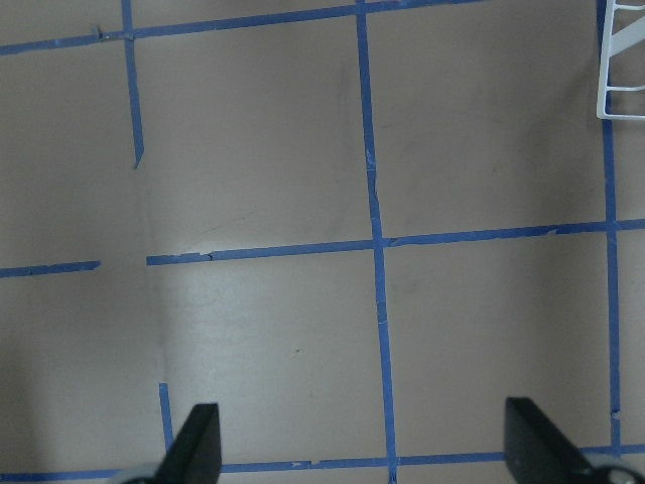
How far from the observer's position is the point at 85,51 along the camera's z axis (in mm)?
496

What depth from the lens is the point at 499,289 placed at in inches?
19.27

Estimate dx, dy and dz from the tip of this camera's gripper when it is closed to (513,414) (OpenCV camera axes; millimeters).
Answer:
(44, -7, -22)

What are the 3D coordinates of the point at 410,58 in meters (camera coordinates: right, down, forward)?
(0.087, -0.186, 0.476)

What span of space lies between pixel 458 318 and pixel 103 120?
0.432 meters

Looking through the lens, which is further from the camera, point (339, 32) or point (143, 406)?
point (143, 406)

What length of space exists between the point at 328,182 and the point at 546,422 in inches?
15.19

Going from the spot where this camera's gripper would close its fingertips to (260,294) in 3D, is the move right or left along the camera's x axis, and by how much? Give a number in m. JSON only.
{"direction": "left", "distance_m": 0.081}

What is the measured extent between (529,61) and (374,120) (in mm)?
165

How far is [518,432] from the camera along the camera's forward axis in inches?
5.31

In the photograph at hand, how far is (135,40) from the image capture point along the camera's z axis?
49.2cm

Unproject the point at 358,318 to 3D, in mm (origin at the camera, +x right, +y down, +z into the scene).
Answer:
(36, 81, 501)

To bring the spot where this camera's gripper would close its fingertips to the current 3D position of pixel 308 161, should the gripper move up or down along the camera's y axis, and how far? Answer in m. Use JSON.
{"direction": "up", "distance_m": 0.142}

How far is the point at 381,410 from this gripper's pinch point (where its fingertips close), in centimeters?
37.3

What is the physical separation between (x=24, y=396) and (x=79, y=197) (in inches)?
9.39

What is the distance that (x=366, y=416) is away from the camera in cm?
50.9

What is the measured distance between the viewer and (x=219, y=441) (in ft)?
0.483

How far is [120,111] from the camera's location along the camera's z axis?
1.636 feet

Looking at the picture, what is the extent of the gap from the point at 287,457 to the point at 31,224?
381 millimetres

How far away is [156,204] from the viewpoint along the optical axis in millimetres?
504

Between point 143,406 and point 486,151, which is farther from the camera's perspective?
point 143,406

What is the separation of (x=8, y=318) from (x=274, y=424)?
32.2 centimetres

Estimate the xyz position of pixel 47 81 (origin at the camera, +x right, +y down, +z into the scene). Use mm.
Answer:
(-297, -173, 500)

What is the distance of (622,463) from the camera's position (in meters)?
0.494
